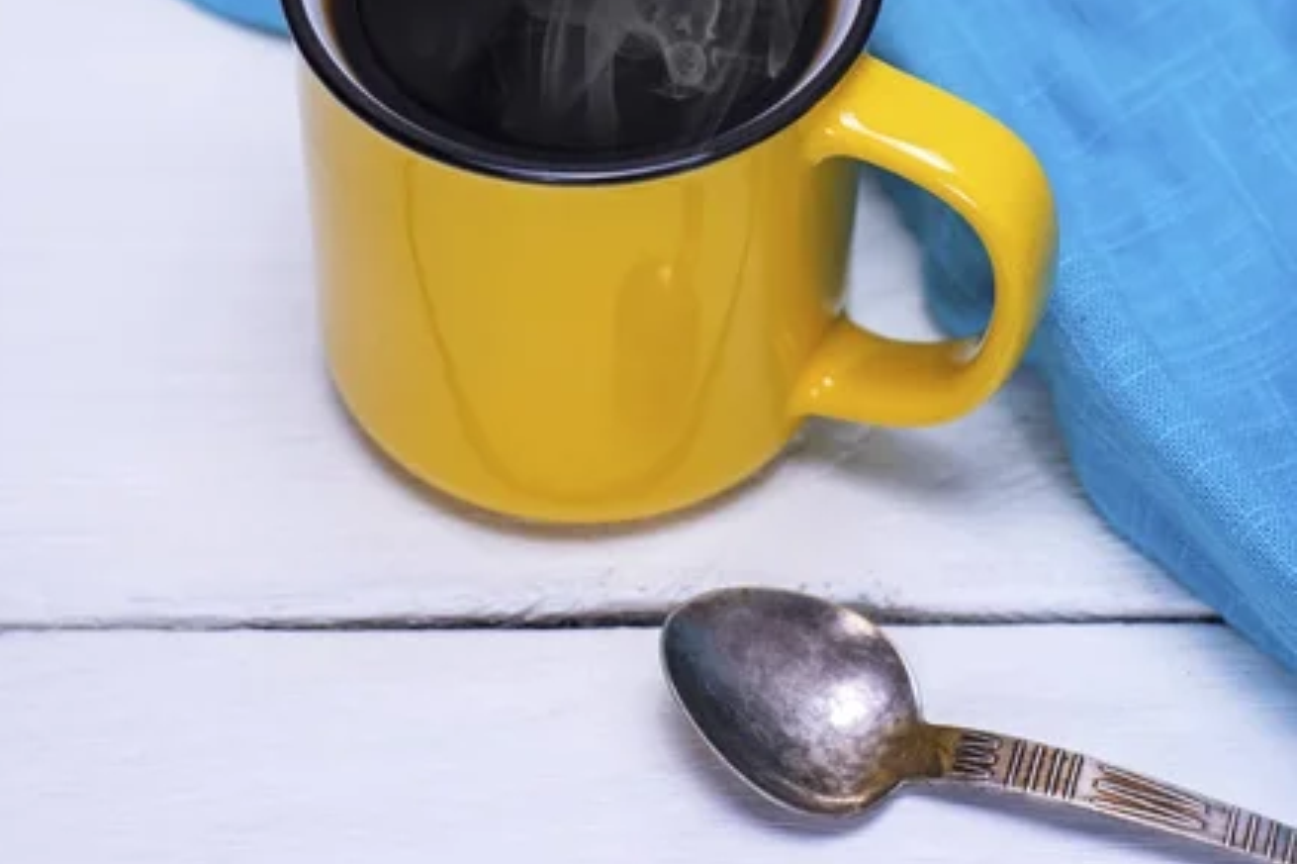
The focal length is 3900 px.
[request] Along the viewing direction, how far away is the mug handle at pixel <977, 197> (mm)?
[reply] The depth is 553 mm.
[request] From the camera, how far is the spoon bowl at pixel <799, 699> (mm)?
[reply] Maybe 563 mm.
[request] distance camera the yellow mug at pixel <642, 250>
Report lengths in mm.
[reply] Looks like 555 mm.
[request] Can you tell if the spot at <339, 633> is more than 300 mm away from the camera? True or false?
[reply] true
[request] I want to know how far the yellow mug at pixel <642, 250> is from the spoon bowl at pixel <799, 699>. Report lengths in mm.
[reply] Looks like 69 mm.
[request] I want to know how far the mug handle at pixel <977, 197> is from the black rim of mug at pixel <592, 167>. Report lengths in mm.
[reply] Approximately 55 mm.
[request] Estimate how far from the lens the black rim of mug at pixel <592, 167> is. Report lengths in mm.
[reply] The depth is 546 mm.
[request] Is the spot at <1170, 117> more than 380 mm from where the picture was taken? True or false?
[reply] true
